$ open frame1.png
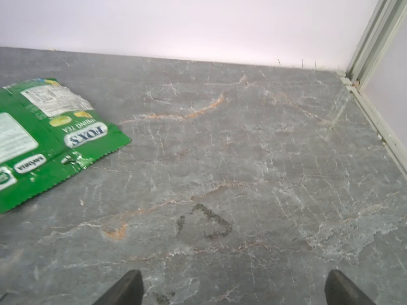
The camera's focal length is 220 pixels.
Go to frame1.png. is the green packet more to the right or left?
Left.

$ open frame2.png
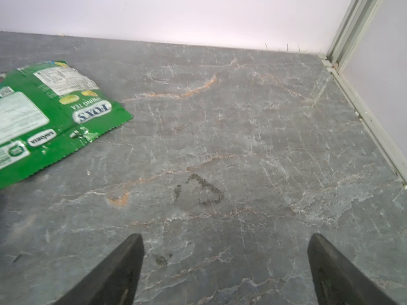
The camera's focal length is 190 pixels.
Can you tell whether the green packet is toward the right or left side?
Left.

